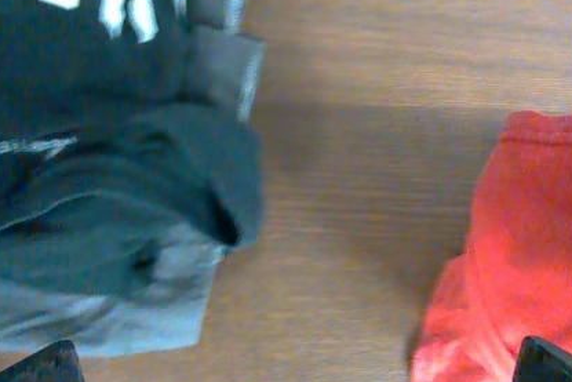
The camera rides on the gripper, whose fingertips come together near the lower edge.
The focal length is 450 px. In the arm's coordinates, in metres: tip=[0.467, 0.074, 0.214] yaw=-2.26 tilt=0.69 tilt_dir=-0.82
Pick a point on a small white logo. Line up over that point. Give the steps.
Small white logo: at (14, 146)
Where the gripper would land: (264, 324)
Gap right in the image ~ -0.123 m
Gap up in the image ~ 0.084 m
Image right, in the arm's axes = (cos(yaw), sin(yaw)) = (cos(-2.26), sin(-2.26)) = (-0.636, -0.772)
Image up, in the arm's axes = (-sin(yaw), cos(yaw)) = (0.772, -0.636)
Move = gap right * image right + gap up * image up = -0.123 * (-0.636, -0.772) + 0.084 * (0.772, -0.636) = (0.143, 0.042) m
Goal = tip + move = (0.467, 0.074) + (0.143, 0.042) = (0.610, 0.116) m
Length of the move = sqrt(0.143**2 + 0.042**2) = 0.149 m
Already lined up (within 0.02 m)? 0.149 >= 0.02, so no
